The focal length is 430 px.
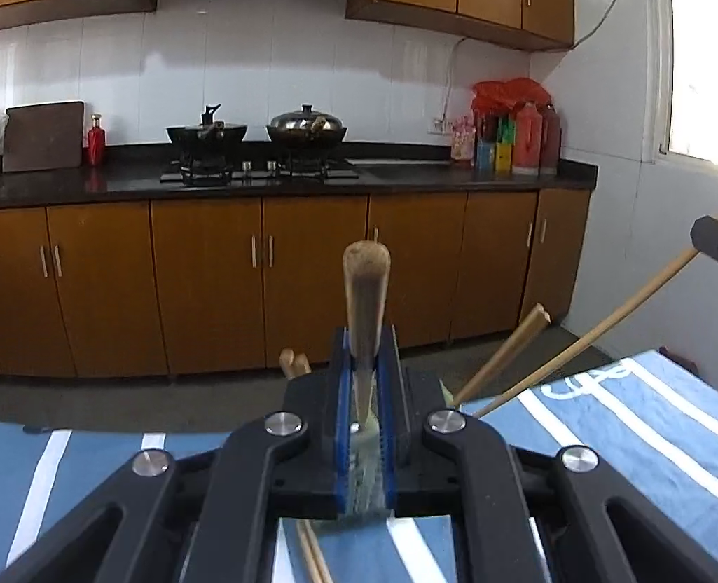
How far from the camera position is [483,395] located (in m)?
1.61

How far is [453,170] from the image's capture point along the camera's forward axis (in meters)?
1.89

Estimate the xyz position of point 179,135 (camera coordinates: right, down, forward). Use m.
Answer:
(-0.657, -0.549, 1.393)

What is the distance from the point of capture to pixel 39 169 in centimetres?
144.7

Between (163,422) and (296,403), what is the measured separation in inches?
58.09

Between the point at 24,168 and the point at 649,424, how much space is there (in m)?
2.23

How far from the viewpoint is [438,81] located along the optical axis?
1974mm

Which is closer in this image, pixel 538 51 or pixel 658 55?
pixel 658 55

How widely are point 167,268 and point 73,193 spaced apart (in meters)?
0.42

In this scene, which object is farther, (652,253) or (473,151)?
(473,151)

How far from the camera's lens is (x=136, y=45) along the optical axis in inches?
57.64

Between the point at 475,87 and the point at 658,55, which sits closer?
the point at 658,55

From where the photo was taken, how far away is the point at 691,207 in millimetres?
1351

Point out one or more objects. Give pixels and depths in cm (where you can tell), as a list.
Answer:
- black counter [239,184]: 136.5 cm
- wooden chopstick [365,295]

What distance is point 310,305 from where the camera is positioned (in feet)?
5.23

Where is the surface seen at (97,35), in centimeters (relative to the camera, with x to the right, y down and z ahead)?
(-116.8, -107.6, 138.2)

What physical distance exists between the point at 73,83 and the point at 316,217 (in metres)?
1.29

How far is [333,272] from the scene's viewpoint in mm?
1569
